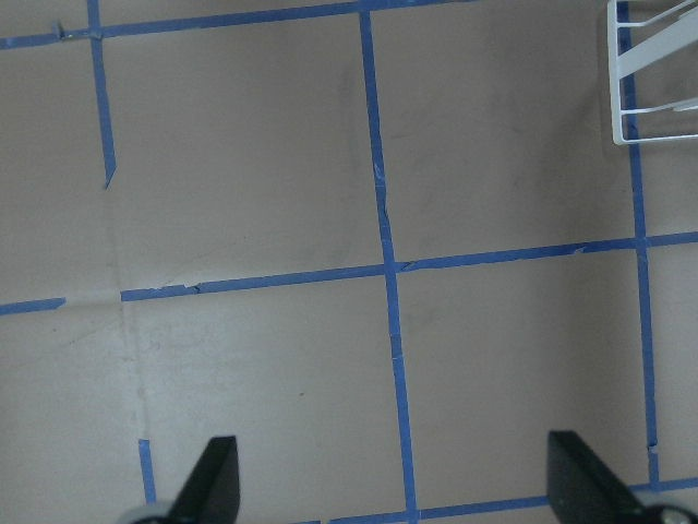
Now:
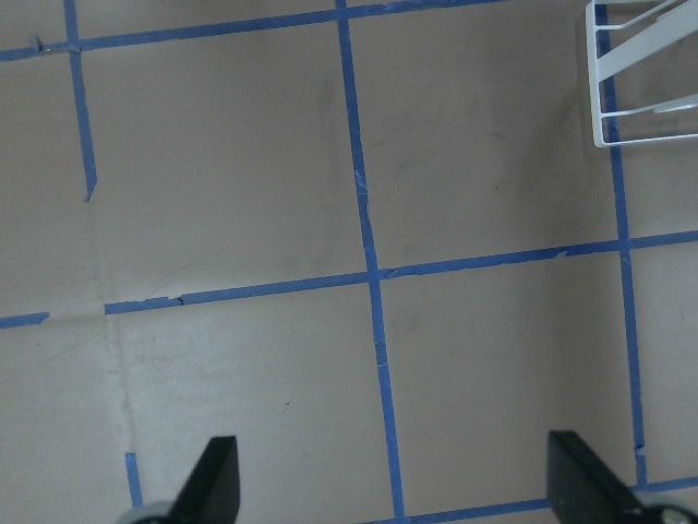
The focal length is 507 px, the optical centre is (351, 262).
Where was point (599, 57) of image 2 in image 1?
[620, 54]
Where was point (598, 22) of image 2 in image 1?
[619, 19]
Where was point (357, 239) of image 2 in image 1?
[374, 231]
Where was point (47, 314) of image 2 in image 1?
[63, 300]
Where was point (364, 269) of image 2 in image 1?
[381, 261]
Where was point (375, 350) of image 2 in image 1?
[390, 343]
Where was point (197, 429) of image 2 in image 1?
[212, 418]
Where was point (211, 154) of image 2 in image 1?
[230, 143]
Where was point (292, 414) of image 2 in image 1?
[306, 404]
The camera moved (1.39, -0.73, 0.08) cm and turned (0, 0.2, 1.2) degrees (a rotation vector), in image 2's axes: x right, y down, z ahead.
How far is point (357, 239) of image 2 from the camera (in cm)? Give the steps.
Same point in image 1: (374, 231)
Lens distortion: small
Without the rotation = (374, 231) rotated by (0, -0.2, -1.2) degrees = (372, 231)
Disparity in x = 372 - 357 = 15 px
Pixels from centre = 372 - 351 = 21 px
Depth = (focal length × move right - pixels from centre × move ahead) / disparity = (507 × 1.39 - 21 × 0.08) / 15 = (704.73 - 1.68) / 15 = 703.05 / 15 = 46.9 cm
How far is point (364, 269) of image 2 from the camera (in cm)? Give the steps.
Same point in image 1: (381, 261)
Lens distortion: small
Without the rotation = (381, 261) rotated by (0, -0.2, -1.2) degrees = (379, 260)
Disparity in x = 379 - 364 = 15 px
Pixels from centre = 379 - 351 = 28 px
Depth = (focal length × move right - pixels from centre × move ahead) / disparity = (507 × 1.39 - 28 × 0.08) / 15 = (704.73 - 2.24) / 15 = 702.49 / 15 = 46.8 cm
